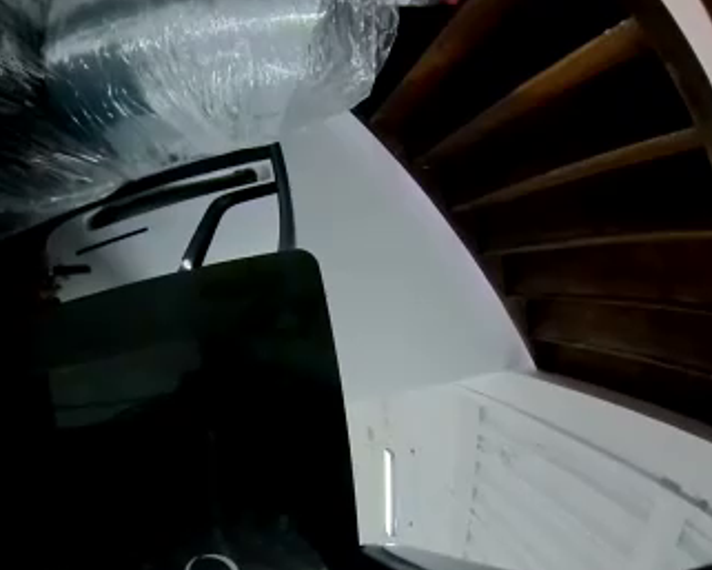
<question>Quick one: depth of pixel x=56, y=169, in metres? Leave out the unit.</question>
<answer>0.4</answer>
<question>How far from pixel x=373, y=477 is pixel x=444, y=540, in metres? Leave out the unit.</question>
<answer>1.5</answer>
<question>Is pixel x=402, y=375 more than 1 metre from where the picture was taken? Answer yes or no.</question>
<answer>Yes.</answer>
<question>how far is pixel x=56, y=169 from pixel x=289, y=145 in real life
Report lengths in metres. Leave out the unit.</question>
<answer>1.4</answer>
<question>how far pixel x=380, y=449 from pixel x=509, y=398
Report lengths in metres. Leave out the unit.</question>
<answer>2.6</answer>
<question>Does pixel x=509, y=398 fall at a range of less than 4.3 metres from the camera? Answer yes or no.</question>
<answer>Yes.</answer>
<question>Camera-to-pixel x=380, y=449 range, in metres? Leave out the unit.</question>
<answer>4.2</answer>
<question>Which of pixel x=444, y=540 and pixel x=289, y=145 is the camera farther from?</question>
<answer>pixel x=444, y=540</answer>
